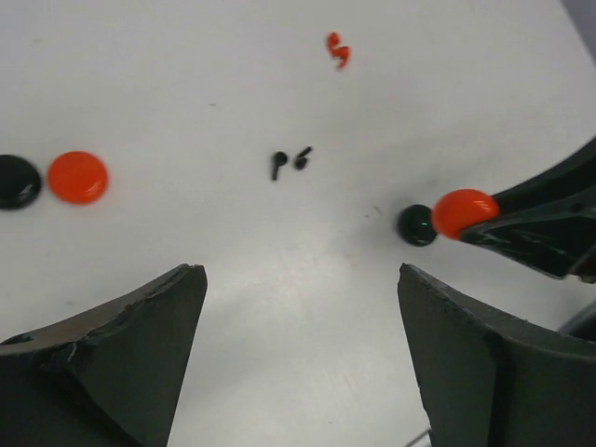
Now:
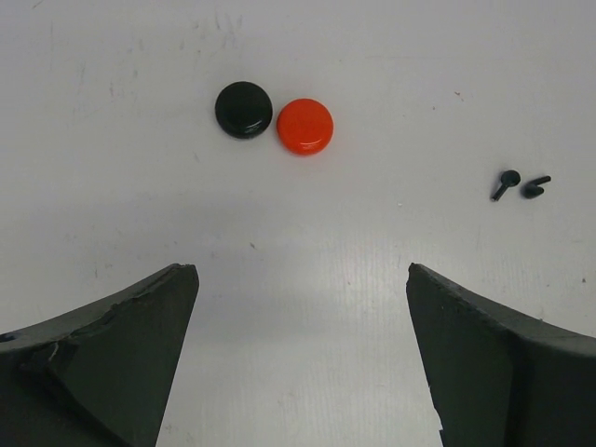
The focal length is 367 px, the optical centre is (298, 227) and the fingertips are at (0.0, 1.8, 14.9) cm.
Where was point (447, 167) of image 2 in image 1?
[226, 167]
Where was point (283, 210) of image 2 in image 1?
[88, 260]
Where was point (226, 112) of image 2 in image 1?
out of view
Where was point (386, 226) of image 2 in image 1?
[192, 236]
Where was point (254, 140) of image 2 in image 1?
[33, 205]
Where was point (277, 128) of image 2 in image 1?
[52, 187]
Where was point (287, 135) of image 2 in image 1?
[64, 190]
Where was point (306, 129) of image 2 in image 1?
[81, 178]
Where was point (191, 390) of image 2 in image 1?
out of view
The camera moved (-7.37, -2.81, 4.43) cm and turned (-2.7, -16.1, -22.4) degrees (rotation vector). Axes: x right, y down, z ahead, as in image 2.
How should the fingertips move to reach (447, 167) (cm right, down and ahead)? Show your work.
Match in image 1: (226, 167)
Lens distortion: small
Corrected for the turn = (226, 167) rotated by (2.7, 16.1, 22.4) degrees = (359, 147)
Disparity in x = 359 - 447 = -88 px
Pixels from centre = 359 - 298 = 61 px
Depth = (focal length · move right - pixels from centre · move ahead) / disparity = (367 · (-7.37) - 61 · 4.43) / (-88) = (-2704.79 - 270.23) / (-88) = -2975.02 / (-88) = 33.8 cm
Right of the camera = (x - centre x) · depth / focal length = (447 - 298) · 33.8 / 367 = 13.7 cm
Down from the camera = (y - centre y) · depth / focal length = (167 - 227) · 33.8 / 367 = -5.5 cm
Offset = (right, down, depth) - fingertips = (13.7, -5.5, 33.8) - (0.0, 1.8, 14.9) = (13.7, -7.3, 18.9) cm
Between the fingers? no
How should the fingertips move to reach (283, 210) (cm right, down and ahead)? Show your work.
Match in image 1: (88, 260)
Lens distortion: small
Corrected for the turn = (88, 260) rotated by (2.7, 16.1, 22.4) degrees = (212, 185)
Disparity in x = 212 - 283 = -71 px
Pixels from centre = 212 - 298 = -86 px
Depth = (focal length · move right - pixels from centre · move ahead) / disparity = (367 · (-7.37) - (-86) · 4.43) / (-71) = (-2704.79 - (-380.98)) / (-71) = -2323.81 / (-71) = 32.7 cm
Right of the camera = (x - centre x) · depth / focal length = (283 - 298) · 32.7 / 367 = -1.3 cm
Down from the camera = (y - centre y) · depth / focal length = (210 - 227) · 32.7 / 367 = -1.5 cm
Offset = (right, down, depth) - fingertips = (-1.3, -1.5, 32.7) - (0.0, 1.8, 14.9) = (-1.3, -3.3, 17.8) cm
Between the fingers? no
